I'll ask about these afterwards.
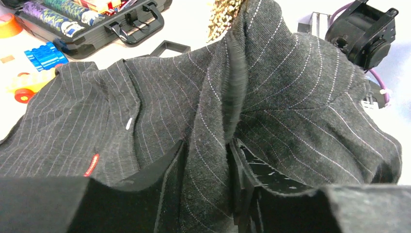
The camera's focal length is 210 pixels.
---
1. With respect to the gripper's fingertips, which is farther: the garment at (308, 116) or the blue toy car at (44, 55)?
The blue toy car
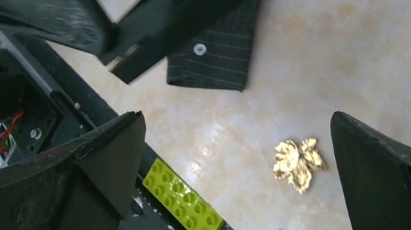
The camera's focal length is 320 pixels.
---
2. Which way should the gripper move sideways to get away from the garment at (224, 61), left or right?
Right
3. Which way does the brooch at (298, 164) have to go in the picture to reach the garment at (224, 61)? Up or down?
Up
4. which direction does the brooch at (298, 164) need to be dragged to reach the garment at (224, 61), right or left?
Left
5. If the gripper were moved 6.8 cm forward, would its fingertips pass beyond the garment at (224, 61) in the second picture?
No
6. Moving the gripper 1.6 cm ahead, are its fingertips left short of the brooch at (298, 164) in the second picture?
Yes
